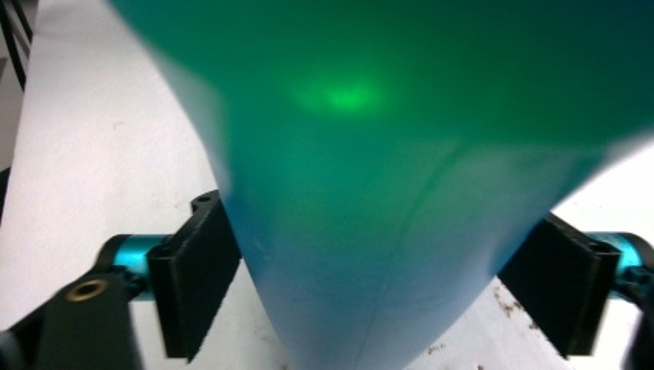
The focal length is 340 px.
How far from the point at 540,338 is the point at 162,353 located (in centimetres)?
16.5

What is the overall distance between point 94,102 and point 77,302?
0.225 m

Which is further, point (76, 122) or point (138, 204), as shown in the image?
point (76, 122)

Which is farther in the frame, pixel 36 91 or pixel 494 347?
pixel 36 91

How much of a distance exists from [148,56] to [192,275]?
246 mm

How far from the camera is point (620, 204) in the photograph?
189 mm

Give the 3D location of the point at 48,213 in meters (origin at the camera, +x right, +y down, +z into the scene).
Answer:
(-0.153, 0.016, 0.182)

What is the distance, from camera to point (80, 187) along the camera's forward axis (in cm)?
19.2

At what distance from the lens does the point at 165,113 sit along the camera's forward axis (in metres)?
0.225

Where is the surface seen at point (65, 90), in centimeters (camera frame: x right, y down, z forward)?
(-18.7, -6.7, 23.8)

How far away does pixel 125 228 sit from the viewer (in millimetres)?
178

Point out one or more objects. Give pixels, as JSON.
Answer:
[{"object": "bottle", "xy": [384, 201]}]

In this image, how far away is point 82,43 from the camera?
268mm

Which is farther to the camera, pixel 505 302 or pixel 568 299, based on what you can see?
pixel 505 302

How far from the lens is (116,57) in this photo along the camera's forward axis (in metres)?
0.258

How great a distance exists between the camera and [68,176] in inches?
7.73

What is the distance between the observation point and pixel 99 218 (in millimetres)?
181

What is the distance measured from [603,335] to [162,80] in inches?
11.71
